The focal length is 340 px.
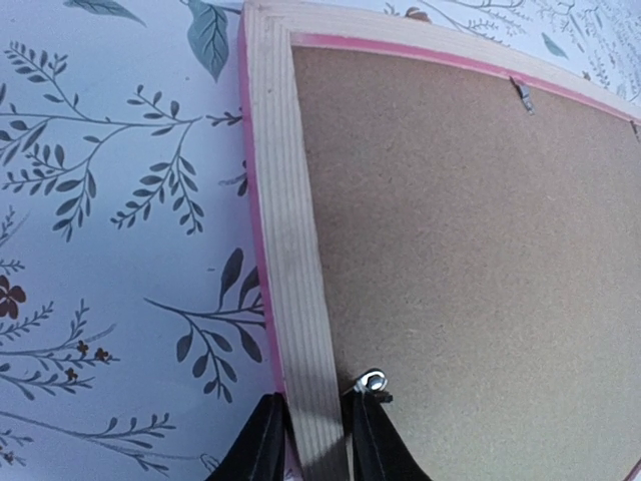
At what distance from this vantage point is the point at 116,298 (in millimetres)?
89

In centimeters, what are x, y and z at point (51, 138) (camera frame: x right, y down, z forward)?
(-8.8, -3.2, 8.6)

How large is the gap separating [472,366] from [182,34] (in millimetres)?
162

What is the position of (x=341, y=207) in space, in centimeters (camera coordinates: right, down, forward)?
(0.7, -0.9, 10.6)

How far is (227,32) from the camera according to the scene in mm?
108

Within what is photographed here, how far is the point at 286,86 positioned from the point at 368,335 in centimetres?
8.1

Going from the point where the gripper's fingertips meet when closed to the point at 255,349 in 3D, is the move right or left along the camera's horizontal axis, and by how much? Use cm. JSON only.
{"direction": "left", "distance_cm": 1.9}

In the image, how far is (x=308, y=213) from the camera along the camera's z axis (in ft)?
0.316

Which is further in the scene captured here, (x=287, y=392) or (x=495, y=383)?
(x=495, y=383)

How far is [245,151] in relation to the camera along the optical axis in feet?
0.334

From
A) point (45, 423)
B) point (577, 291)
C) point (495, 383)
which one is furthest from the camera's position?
point (577, 291)

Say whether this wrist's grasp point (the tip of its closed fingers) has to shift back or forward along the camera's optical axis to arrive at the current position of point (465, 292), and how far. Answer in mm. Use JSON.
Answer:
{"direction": "forward", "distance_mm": 21}

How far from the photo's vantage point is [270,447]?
6.9cm

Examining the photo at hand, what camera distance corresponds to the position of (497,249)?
121 mm

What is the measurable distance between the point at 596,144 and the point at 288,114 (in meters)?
0.192

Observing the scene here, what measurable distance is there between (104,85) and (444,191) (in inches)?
4.94

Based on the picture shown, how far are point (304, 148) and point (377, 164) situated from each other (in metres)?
0.025

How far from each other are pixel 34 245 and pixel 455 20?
0.208 metres

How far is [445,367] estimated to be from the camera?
0.357ft

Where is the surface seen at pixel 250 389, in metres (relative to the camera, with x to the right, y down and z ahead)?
(-0.021, 0.048, 0.098)

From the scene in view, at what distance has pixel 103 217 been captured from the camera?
90mm

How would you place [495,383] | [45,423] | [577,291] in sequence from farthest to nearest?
[577,291] > [495,383] > [45,423]

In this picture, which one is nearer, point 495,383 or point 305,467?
point 305,467

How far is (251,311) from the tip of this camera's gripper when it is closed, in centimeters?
3.6

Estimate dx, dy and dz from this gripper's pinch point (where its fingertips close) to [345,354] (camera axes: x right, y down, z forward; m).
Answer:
(0.008, -0.016, 0.007)

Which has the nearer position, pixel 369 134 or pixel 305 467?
pixel 305 467

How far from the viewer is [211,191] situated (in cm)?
10.1
